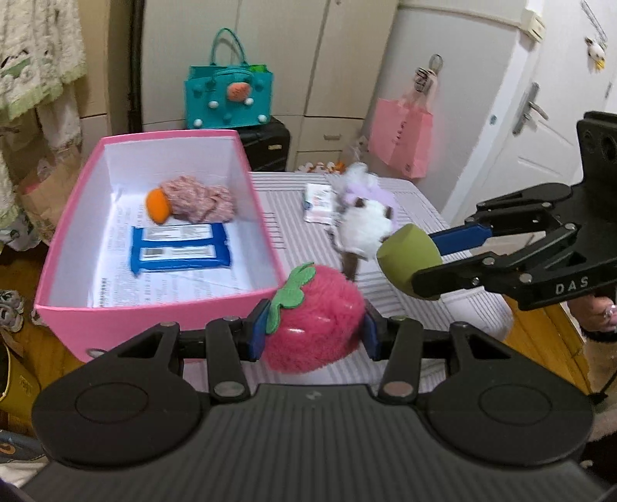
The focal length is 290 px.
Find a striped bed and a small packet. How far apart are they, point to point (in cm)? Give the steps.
Striped bed: at (293, 239), depth: about 40.8 cm
Small packet: at (319, 198), depth: about 46.2 cm
Offset across the image: about 7.7 cm
Depth offset = 46.2 - 40.8 = 5.4 cm
Total distance = sqrt(offset across the image^2 + depth offset^2) = sqrt(7.7^2 + 5.4^2) = 9.4 cm
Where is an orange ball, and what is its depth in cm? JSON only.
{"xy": [157, 206], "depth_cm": 35.1}
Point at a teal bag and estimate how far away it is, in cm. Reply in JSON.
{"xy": [227, 97], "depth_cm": 82.4}
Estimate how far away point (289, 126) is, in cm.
122.9
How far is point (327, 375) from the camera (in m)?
0.270
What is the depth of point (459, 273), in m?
0.145
